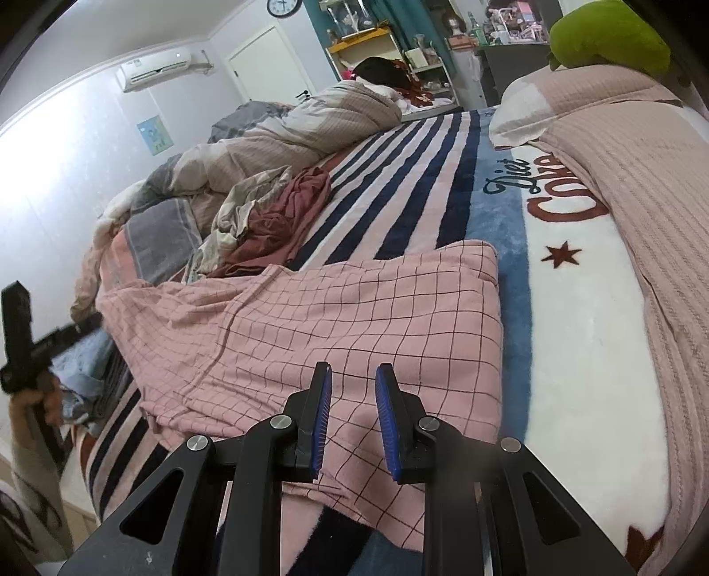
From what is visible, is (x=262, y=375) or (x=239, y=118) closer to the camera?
(x=262, y=375)

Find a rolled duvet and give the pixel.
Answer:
[283, 132]

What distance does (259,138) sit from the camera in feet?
2.219

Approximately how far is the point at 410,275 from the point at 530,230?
151mm

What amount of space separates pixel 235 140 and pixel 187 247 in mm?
347

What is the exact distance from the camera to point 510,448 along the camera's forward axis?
62 millimetres

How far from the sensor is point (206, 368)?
22.8cm

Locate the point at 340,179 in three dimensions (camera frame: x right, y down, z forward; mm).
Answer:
(-19, -286, 596)

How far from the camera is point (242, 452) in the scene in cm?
6.3

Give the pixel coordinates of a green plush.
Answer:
[607,35]

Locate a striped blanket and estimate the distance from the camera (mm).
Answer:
[399,186], 425 mm

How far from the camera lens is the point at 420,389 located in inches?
5.26

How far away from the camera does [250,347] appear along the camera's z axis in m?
0.217

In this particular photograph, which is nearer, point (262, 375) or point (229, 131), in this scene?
point (262, 375)

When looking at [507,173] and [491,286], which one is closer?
[491,286]

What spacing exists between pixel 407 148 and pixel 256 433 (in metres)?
0.710

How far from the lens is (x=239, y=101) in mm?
2537

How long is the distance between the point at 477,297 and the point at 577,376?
0.084 m

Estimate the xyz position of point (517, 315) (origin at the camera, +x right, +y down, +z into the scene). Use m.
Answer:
(0.122, 0.010, 0.170)

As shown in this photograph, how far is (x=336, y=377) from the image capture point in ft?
0.531
